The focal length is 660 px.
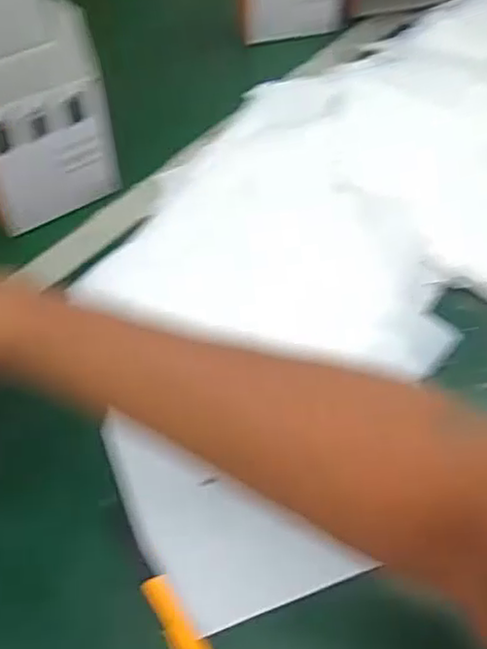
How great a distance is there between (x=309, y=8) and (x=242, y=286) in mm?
397

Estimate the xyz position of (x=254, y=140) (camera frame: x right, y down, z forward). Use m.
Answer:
(0.009, -0.156, 0.570)

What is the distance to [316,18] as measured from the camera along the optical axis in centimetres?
73.8

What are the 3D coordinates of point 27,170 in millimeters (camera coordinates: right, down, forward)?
(-171, -121, 524)

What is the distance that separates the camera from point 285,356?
24.9 cm

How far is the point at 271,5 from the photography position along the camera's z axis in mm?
719

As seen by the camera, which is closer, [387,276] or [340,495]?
[340,495]

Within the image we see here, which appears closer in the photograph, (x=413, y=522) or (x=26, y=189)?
(x=413, y=522)

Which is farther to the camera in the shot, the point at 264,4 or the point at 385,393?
the point at 264,4

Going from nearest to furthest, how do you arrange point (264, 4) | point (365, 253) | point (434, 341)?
point (434, 341), point (365, 253), point (264, 4)

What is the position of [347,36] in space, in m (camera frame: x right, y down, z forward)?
(0.114, -0.317, 0.750)

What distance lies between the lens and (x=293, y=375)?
0.816ft

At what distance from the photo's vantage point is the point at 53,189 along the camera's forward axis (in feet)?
1.795

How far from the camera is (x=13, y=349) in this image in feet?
0.860

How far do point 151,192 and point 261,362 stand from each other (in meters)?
0.350

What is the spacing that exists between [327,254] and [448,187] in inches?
4.60

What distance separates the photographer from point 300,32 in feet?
2.434

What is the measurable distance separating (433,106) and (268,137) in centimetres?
13.7

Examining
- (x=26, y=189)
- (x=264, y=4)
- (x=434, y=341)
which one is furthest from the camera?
(x=264, y=4)

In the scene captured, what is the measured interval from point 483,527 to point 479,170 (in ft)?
1.229

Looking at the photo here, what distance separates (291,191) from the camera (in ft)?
1.725

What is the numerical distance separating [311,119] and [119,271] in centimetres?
21.2

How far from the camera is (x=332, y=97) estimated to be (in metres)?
0.576
